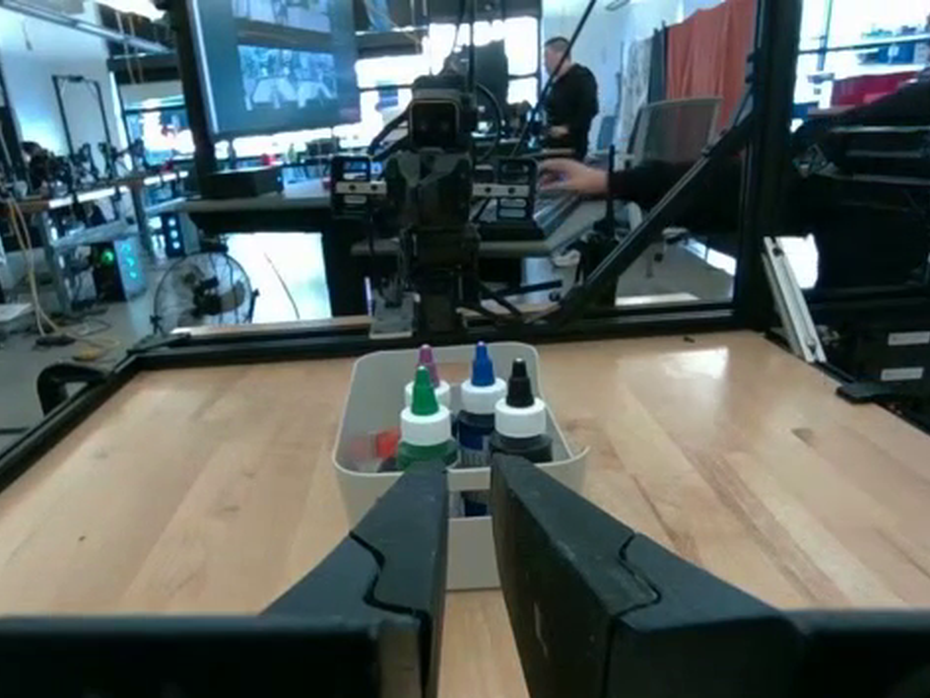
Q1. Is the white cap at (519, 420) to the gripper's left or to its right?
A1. right

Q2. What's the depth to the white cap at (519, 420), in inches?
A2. 13.4 inches

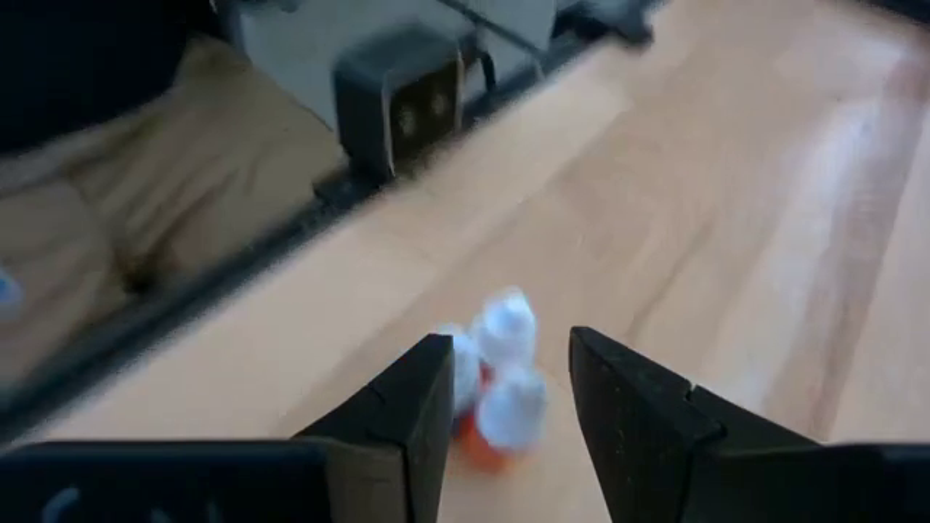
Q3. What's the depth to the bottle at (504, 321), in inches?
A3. 4.8 inches

